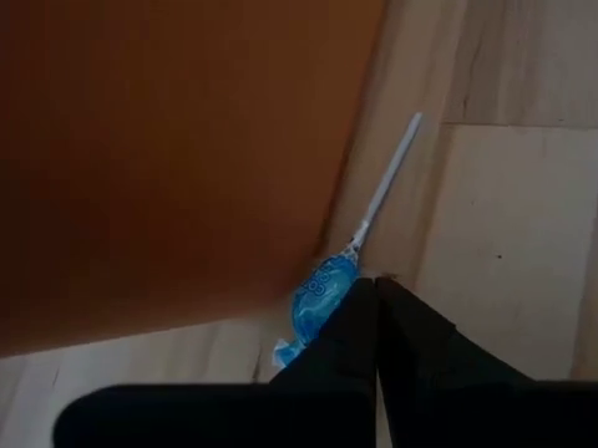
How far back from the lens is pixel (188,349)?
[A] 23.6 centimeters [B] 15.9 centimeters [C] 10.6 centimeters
[B] 15.9 centimeters

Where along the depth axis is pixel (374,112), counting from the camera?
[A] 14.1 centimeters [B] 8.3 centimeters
[A] 14.1 centimeters

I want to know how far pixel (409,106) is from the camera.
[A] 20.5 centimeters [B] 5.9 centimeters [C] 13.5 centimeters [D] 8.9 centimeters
[C] 13.5 centimeters

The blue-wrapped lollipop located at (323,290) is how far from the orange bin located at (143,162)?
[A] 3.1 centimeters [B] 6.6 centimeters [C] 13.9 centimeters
[B] 6.6 centimeters

